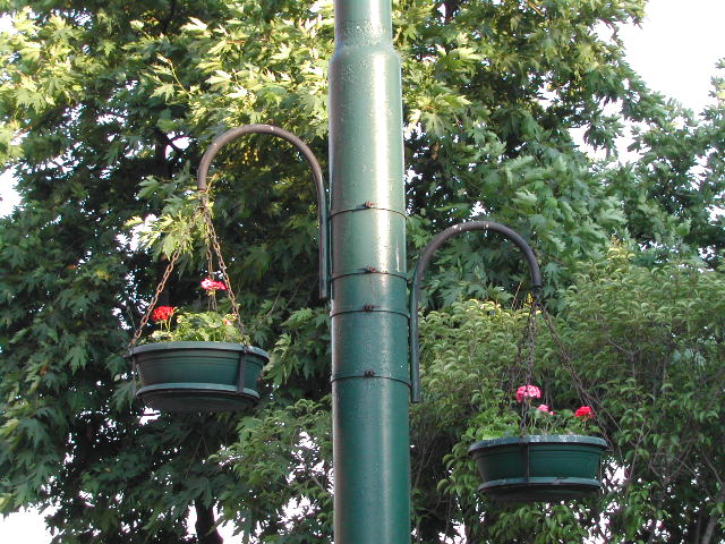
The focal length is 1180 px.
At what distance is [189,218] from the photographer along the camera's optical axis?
10352 mm

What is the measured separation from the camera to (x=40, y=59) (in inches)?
501

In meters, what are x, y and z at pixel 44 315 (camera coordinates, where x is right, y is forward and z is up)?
(-3.25, 12.08, -0.45)

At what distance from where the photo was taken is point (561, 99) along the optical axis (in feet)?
41.5

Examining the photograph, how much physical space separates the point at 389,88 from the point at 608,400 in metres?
5.27

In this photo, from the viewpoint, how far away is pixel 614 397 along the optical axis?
8180mm

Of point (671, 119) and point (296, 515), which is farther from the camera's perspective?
point (671, 119)

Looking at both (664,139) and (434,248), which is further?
(664,139)

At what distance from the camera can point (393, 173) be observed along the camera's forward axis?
316 cm

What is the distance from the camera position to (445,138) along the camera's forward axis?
36.1 ft

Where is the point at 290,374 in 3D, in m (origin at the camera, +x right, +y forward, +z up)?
(-0.66, 10.82, -0.94)

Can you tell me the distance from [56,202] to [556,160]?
5.53m

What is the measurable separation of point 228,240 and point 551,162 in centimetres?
331

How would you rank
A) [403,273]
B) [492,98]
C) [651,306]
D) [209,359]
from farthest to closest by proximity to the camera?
[492,98] → [651,306] → [209,359] → [403,273]

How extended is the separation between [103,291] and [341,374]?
31.7 feet

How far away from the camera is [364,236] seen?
3094 millimetres

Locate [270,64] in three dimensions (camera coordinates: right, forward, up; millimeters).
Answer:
(-835, 10688, 1880)

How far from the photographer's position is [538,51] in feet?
37.5

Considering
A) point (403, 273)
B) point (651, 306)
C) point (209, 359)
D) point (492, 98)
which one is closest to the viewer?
point (403, 273)

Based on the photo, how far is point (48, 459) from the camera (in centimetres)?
1152

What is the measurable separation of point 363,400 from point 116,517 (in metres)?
9.39

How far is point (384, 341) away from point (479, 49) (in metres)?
8.41
